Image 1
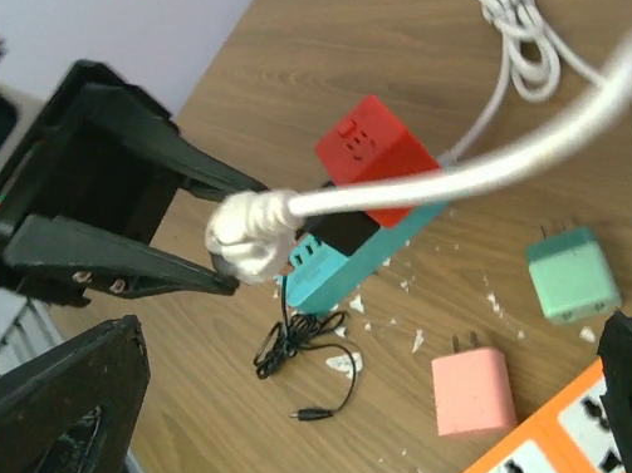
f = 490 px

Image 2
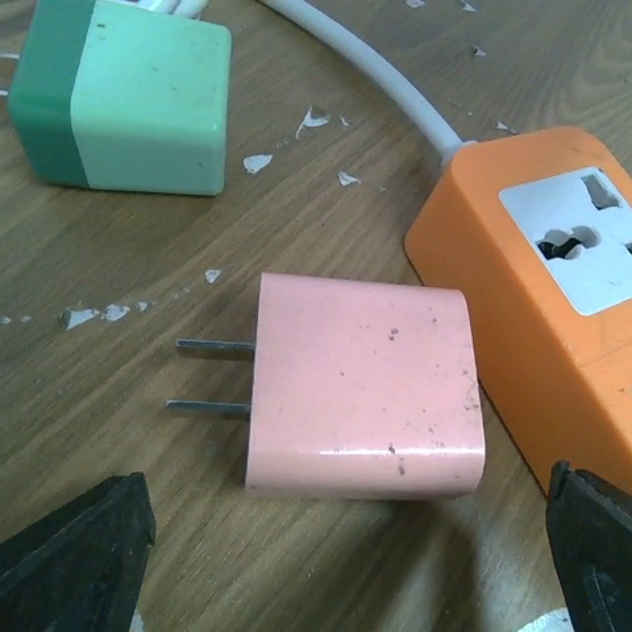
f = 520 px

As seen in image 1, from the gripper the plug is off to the right.
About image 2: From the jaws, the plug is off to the left as seen in the photo.
